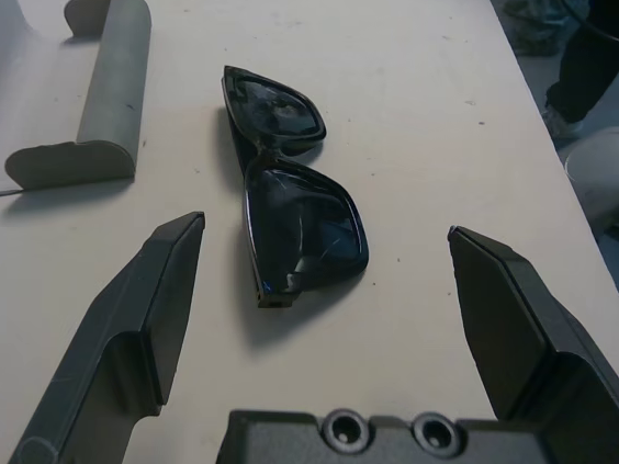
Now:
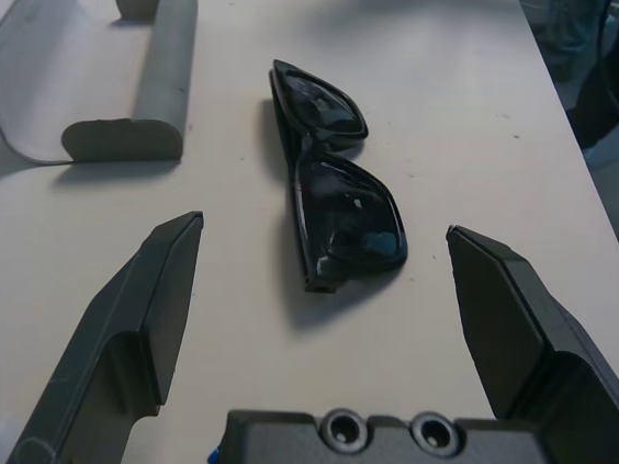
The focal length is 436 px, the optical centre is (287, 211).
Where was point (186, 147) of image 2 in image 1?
[139, 164]
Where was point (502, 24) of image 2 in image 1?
[463, 7]
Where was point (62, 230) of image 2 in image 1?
[11, 263]
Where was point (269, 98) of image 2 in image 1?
[222, 105]
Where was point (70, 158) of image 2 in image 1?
[19, 187]
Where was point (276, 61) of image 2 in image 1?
[226, 68]
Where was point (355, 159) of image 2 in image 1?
[311, 163]
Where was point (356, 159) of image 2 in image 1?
[312, 162]
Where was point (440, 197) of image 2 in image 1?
[403, 194]
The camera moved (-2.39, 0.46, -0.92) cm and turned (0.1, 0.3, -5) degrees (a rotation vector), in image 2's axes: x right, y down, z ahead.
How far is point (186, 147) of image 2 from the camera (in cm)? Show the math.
Same point in image 1: (139, 164)
Lens distortion: small
Corrected for the turn = (139, 164) rotated by (-0.1, -0.3, 5) degrees = (141, 152)
Disparity in x = 141 - 186 = -45 px
Pixels from centre = 141 - 287 = -146 px
Depth = (focal length * move right - pixels from centre * move ahead) / disparity = (436 * (-2.39) - (-146) * (-0.92)) / (-45) = (-1042.04 - 134.32) / (-45) = -1176.36 / (-45) = 26.1 cm
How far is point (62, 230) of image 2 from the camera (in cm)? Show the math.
Same point in image 1: (11, 263)
Lens distortion: small
Corrected for the turn = (11, 263) rotated by (-0.1, -0.3, 5) degrees = (4, 240)
Disparity in x = 4 - 62 = -58 px
Pixels from centre = 4 - 287 = -283 px
Depth = (focal length * move right - pixels from centre * move ahead) / disparity = (436 * (-2.39) - (-283) * (-0.92)) / (-58) = (-1042.04 - 260.36) / (-58) = -1302.4 / (-58) = 22.5 cm
